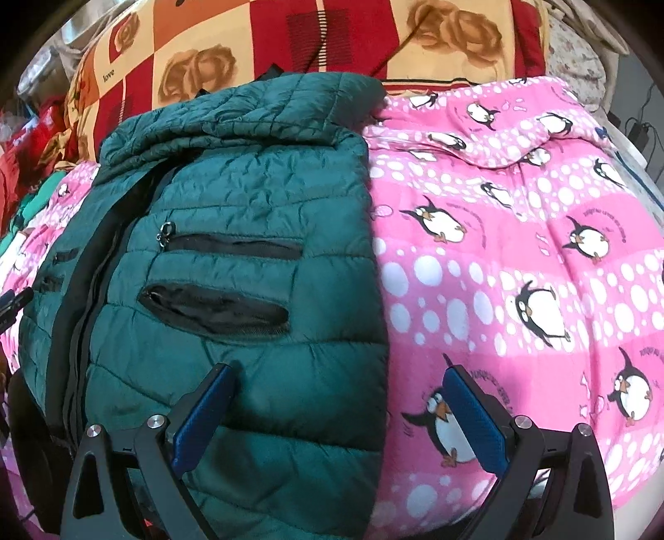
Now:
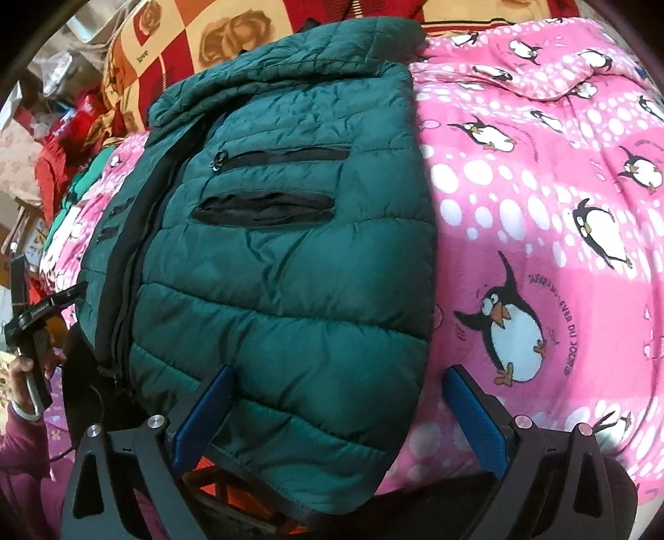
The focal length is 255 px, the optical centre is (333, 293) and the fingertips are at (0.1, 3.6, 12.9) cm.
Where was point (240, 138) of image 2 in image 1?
[189, 209]
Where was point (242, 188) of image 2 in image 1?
[192, 281]
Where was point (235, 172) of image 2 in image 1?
[183, 255]
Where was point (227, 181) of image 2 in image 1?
[175, 266]
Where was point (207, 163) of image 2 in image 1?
[154, 236]
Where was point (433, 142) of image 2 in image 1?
[385, 235]
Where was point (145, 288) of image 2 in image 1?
[95, 369]
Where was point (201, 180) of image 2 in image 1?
[147, 255]
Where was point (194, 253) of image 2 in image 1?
[146, 348]
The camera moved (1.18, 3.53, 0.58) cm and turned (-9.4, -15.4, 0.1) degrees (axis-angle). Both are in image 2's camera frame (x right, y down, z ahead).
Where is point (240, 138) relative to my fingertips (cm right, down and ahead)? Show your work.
In image 1: (189, 209)
Lens distortion: too large to triangulate
Depth ≈ 17.8 cm
Right of the camera ≈ -7.9 cm
Down from the camera ≈ -13.2 cm
Offset = (right, down, depth) - fingertips = (-7.9, -13.2, 17.8) - (0.1, 3.6, 12.9) = (-8.0, -16.8, 4.9) cm
Between the fingers? no
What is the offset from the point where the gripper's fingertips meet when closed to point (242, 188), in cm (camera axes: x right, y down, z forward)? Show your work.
In image 1: (192, 281)
Lens distortion: too large to triangulate
Depth ≈ 14.6 cm
Right of the camera ≈ -5.8 cm
Down from the camera ≈ -6.7 cm
Offset = (right, down, depth) - fingertips = (-5.8, -6.7, 14.6) - (0.1, 3.6, 12.9) = (-5.9, -10.3, 1.7) cm
Between the fingers? no
